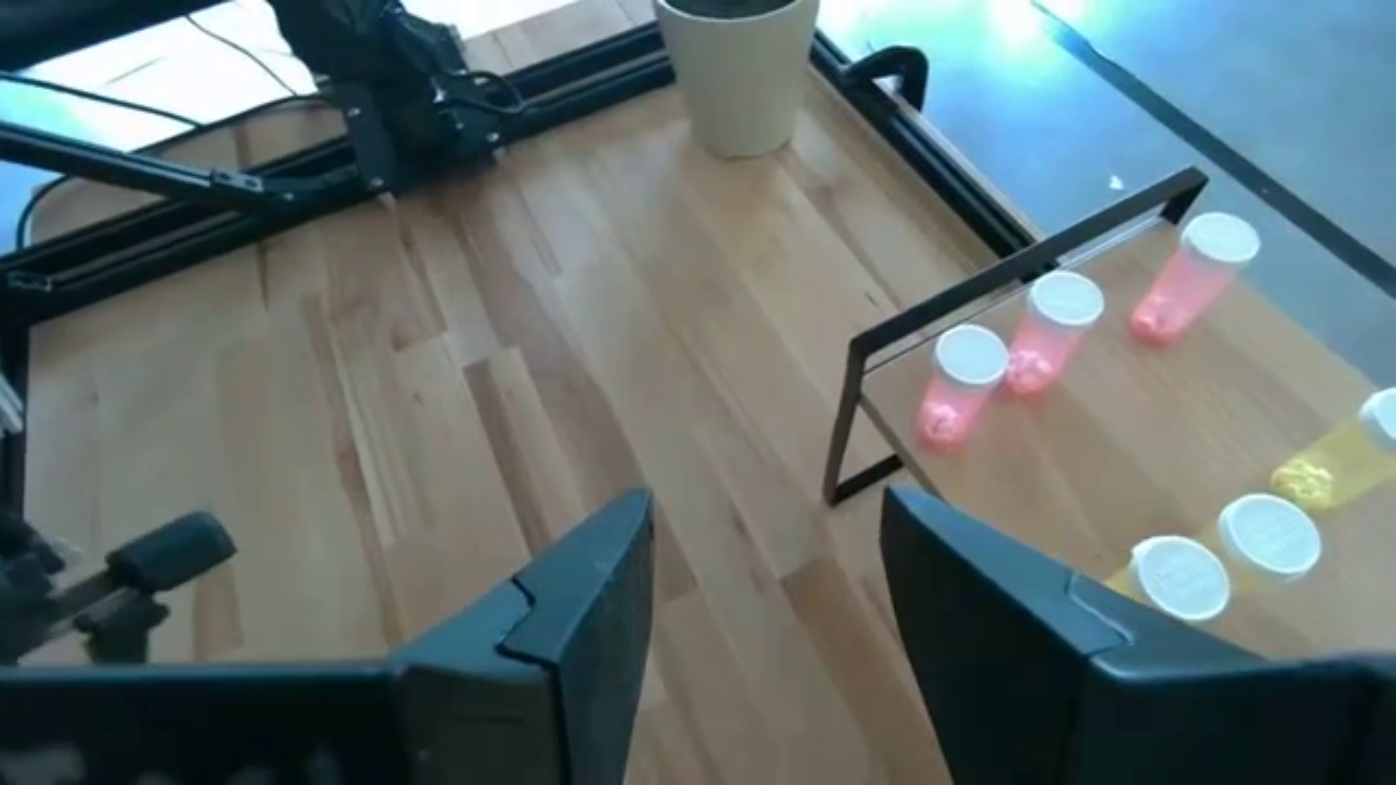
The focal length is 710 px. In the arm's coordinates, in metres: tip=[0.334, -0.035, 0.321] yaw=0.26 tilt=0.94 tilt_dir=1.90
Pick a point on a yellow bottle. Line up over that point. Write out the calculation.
Yellow bottle: at (1344, 465)
Spot straight below the gripper: (790, 753)
Offset right in the picture: about 0.213 m
Offset up in the picture: about 0.077 m
Picture right, in the arm's axes = (cos(yaw), sin(yaw)) = (cos(0.26), sin(0.26)) = (0.966, 0.257)
Picture up, in the arm's axes = (-sin(yaw), cos(yaw)) = (-0.257, 0.966)
Move = offset right * picture right + offset up * picture up = 0.213 * (0.966, 0.257) + 0.077 * (-0.257, 0.966) = (0.186, 0.129) m
Goal = tip + move = (0.334, -0.035) + (0.186, 0.129) = (0.520, 0.094) m
Length of the move = sqrt(0.186^2 + 0.129^2) = 0.226 m
Lined up before the move (within 0.02 m)? 0.226 >= 0.02, so no
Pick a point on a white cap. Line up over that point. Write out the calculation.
White cap: at (1268, 533)
Spot straight below the gripper: (790, 753)
Offset right in the picture: about 0.156 m
Offset up in the picture: about 0.040 m
Picture right, in the arm's axes = (cos(yaw), sin(yaw)) = (cos(0.26), sin(0.26)) = (0.966, 0.257)
Picture up, in the arm's axes = (-sin(yaw), cos(yaw)) = (-0.257, 0.966)
Move = offset right * picture right + offset up * picture up = 0.156 * (0.966, 0.257) + 0.040 * (-0.257, 0.966) = (0.140, 0.079) m
Goal = tip + move = (0.334, -0.035) + (0.140, 0.079) = (0.474, 0.044) m
Length of the move = sqrt(0.140^2 + 0.079^2) = 0.161 m
Lined up before the move (within 0.02 m)? 0.161 >= 0.02, so no
